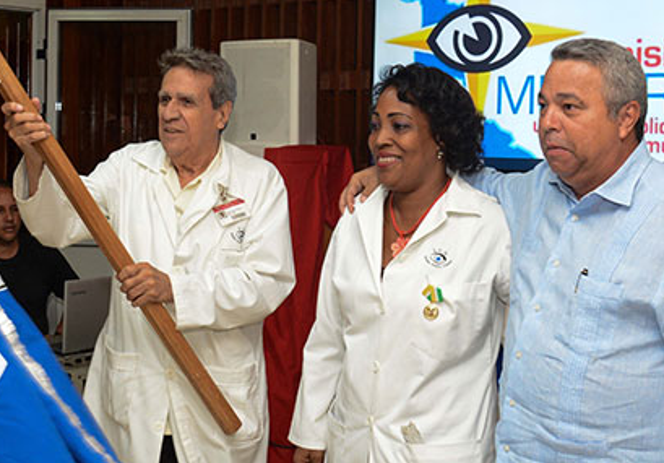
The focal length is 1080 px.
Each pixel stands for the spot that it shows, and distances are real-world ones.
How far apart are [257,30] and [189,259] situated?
315 cm

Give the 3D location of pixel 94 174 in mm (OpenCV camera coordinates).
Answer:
(-634, -152, 2852)

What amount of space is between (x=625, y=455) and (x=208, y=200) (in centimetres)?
125

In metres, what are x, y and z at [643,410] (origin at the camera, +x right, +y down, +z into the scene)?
(0.58, 0.33, 2.04)

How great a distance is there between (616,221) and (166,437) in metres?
1.30

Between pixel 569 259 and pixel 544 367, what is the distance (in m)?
0.22

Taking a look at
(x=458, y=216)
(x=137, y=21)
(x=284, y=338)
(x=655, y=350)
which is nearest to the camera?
(x=655, y=350)

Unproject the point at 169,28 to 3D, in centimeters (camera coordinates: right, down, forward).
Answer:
(-93, -116, 611)

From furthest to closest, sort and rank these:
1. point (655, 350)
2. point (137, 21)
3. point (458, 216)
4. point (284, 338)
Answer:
point (137, 21), point (284, 338), point (458, 216), point (655, 350)

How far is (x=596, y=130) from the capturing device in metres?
2.08

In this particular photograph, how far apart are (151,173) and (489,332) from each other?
1.01m

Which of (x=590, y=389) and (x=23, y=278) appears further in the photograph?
(x=23, y=278)

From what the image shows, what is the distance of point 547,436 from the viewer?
212 centimetres

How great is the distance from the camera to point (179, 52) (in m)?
2.88

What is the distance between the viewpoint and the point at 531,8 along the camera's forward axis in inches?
174

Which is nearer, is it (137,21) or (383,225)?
(383,225)

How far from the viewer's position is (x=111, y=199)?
113 inches

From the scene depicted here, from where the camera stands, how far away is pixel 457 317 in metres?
2.35

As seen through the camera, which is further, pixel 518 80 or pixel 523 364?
pixel 518 80

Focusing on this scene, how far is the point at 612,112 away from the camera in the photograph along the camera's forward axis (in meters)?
2.09

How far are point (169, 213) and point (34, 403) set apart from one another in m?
1.21

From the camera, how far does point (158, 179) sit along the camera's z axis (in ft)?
9.32

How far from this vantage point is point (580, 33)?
4316mm
